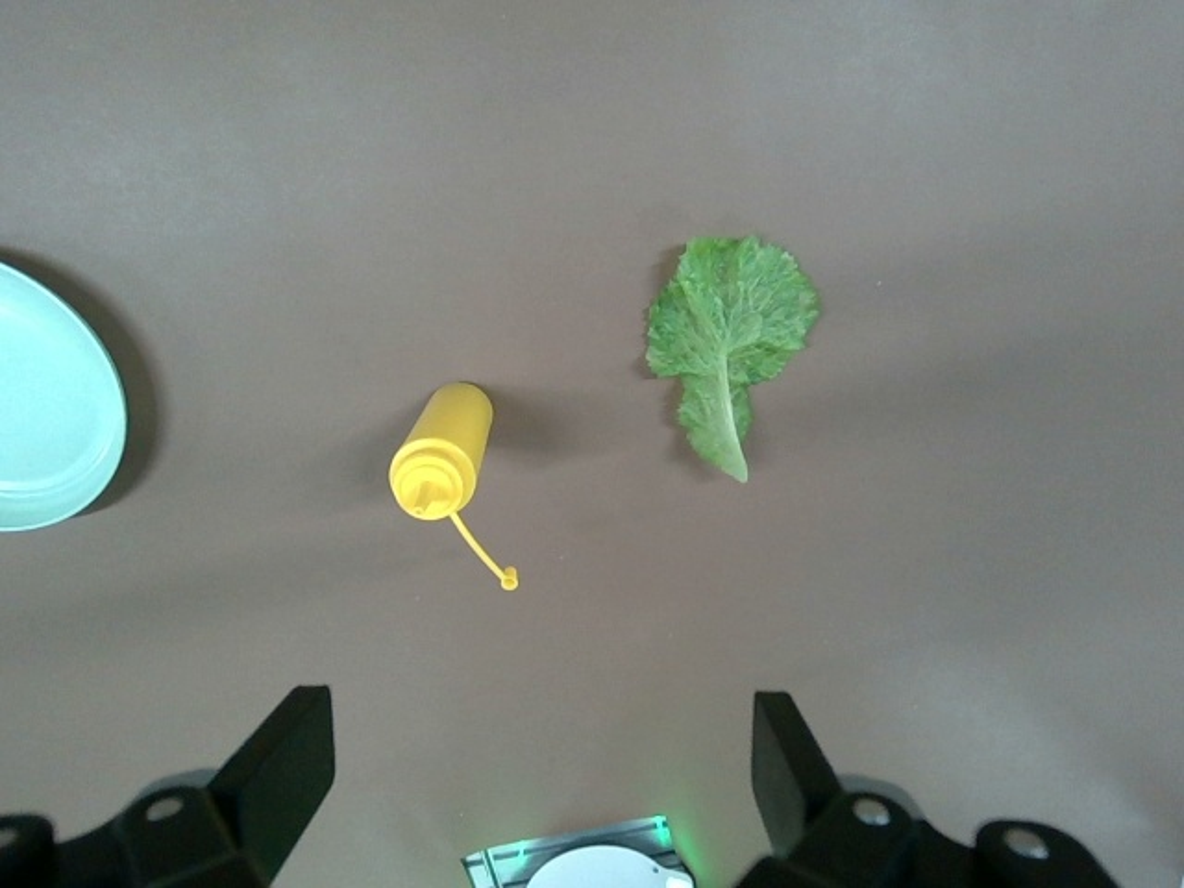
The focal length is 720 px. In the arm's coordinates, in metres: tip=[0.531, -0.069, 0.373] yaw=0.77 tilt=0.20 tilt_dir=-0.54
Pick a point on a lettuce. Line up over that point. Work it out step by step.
Lettuce: pixel (726, 341)
Going straight down, the gripper lands at: (549, 371)
Offset right in the image ≈ 0.123 m
Offset up in the image ≈ 0.024 m
Image right, in the arm's axes = (cos(yaw), sin(yaw)) = (cos(0.77), sin(0.77)) = (0.718, 0.696)
Image up, in the arm's axes = (-sin(yaw), cos(yaw)) = (-0.696, 0.718)
Move = offset right * image right + offset up * image up = 0.123 * (0.718, 0.696) + 0.024 * (-0.696, 0.718) = (0.072, 0.103) m
New position = tip + move = (0.531, -0.069) + (0.072, 0.103) = (0.603, 0.034) m
Distance to move = sqrt(0.072^2 + 0.103^2) = 0.126 m
Lined up to begin with (within 0.02 m)? 0.126 >= 0.02, so no
